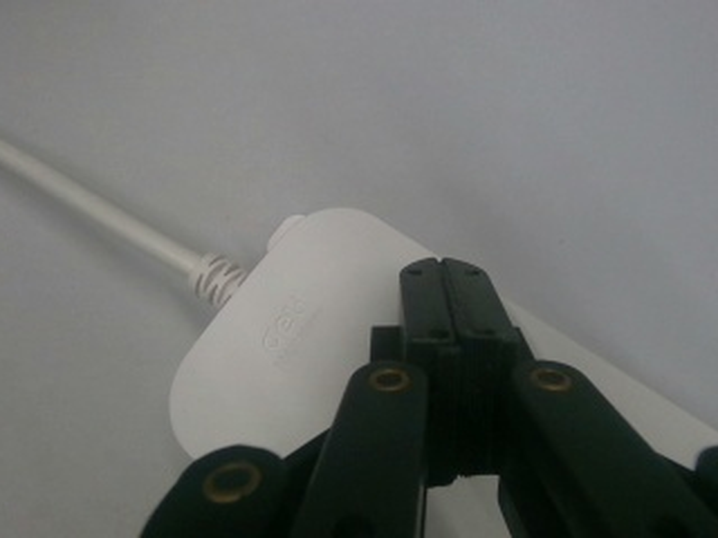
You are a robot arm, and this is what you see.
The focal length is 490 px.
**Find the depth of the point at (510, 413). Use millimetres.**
70 mm

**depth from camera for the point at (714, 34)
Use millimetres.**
178 mm

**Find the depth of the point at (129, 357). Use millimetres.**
144 mm

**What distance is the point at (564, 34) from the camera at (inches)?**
7.1 in

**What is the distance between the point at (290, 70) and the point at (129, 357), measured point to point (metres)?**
0.110 m

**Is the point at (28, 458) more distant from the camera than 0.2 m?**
no

